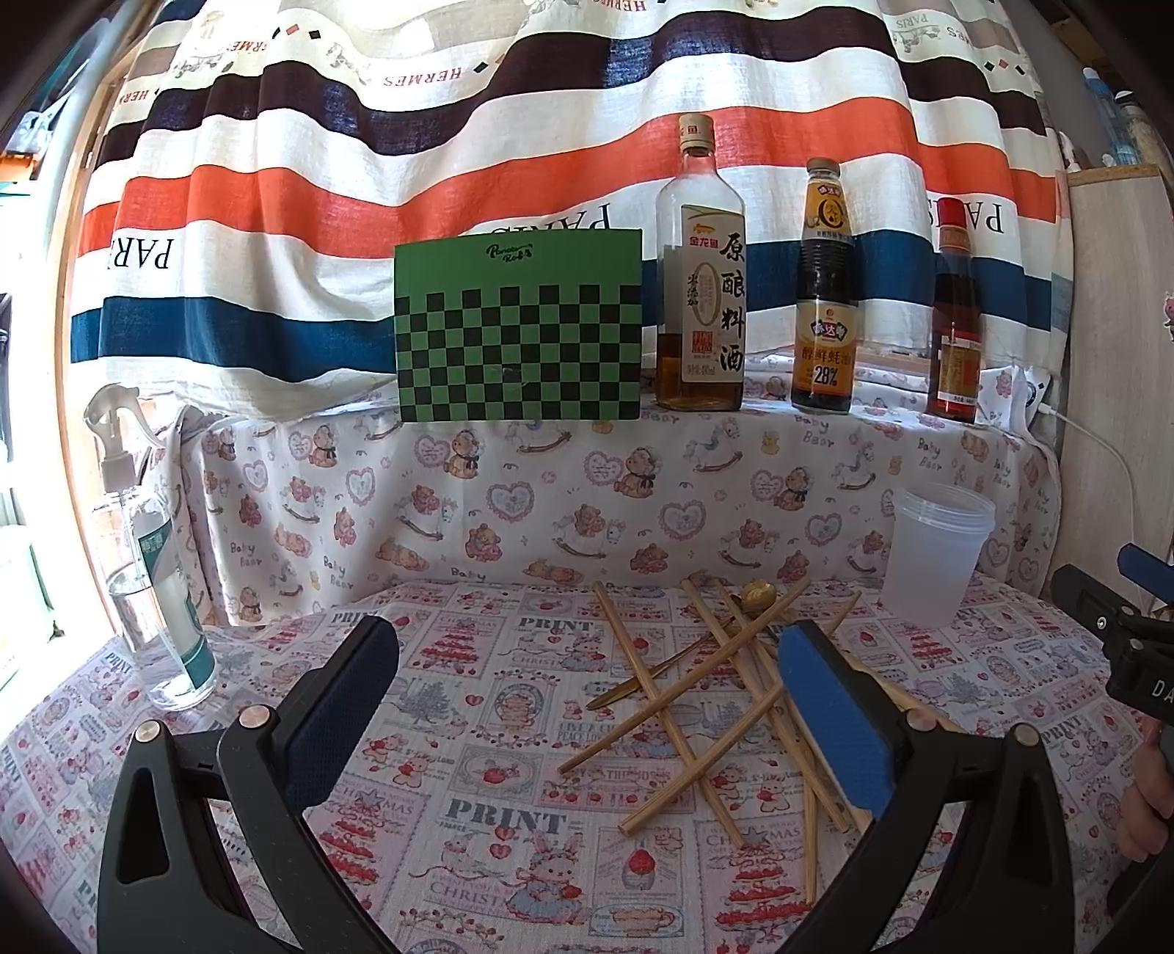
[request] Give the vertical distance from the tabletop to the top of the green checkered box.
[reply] roughly 26.8 cm
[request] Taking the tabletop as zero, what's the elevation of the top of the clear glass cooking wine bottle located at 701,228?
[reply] roughly 38.5 cm
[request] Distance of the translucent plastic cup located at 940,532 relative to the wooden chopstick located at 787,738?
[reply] roughly 19.4 cm
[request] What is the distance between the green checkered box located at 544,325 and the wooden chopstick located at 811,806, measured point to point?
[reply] roughly 32.0 cm
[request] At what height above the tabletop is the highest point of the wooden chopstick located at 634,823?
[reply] roughly 1.5 cm
